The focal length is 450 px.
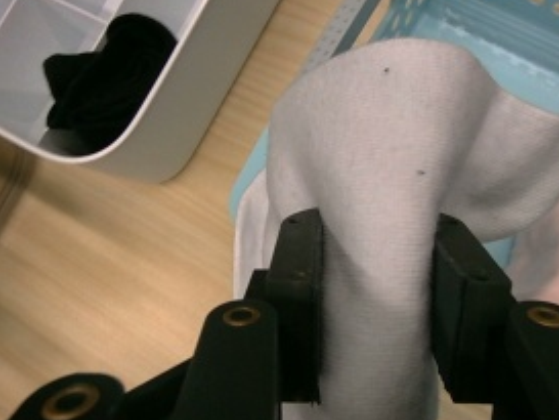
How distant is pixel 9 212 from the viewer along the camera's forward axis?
1.065 ft

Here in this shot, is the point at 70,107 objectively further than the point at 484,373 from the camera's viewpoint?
Yes

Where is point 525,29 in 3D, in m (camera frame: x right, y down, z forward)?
(0.153, -0.112, 0.262)

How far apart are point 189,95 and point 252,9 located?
0.229 feet

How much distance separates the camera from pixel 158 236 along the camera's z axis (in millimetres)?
298

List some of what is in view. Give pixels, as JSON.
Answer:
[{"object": "white sock", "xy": [410, 158]}]

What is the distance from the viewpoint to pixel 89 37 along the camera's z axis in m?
0.31

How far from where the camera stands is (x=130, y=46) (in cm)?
23.4

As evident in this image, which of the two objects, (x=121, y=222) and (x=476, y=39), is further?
(x=121, y=222)

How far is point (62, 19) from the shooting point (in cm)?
29.7

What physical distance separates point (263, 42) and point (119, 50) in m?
0.10

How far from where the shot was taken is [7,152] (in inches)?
13.01

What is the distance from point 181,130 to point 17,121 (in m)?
0.11

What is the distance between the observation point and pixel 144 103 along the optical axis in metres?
0.24

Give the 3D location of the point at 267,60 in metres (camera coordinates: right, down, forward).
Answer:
(-0.007, -0.099, 0.299)

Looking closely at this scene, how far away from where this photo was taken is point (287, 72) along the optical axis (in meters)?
0.29

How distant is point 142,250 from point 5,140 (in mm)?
131

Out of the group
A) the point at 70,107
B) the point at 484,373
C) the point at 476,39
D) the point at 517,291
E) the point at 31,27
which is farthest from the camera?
the point at 31,27
